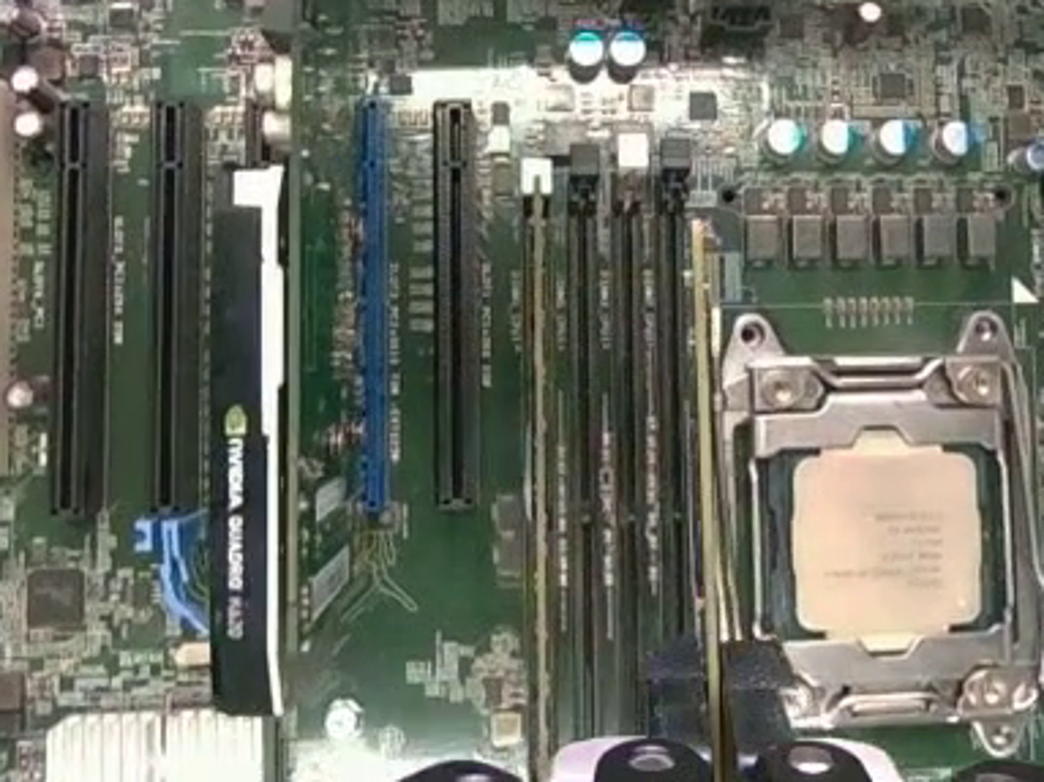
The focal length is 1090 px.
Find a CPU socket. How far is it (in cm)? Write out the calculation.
Position in the image: (879, 470)
Edges: (885, 359), (889, 724)
Apparent size = √((889 − 885)² + (724 − 359)²) = 365 px
Real size ≈ 8.3 cm
Distance from the camera = focal length × real size ÷ apparent size = 1090 × 8.3 ÷ 365 = 24.8 cm
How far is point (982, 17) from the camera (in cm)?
26.3
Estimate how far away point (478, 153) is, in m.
0.249
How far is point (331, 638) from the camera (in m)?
0.202
